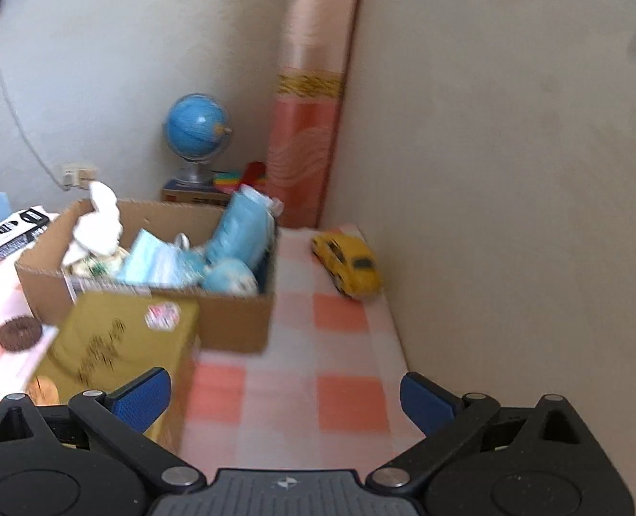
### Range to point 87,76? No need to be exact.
0.97 metres

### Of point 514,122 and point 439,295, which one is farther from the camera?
Point 439,295

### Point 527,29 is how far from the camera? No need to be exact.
0.17 metres

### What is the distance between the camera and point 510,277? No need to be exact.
0.19 metres

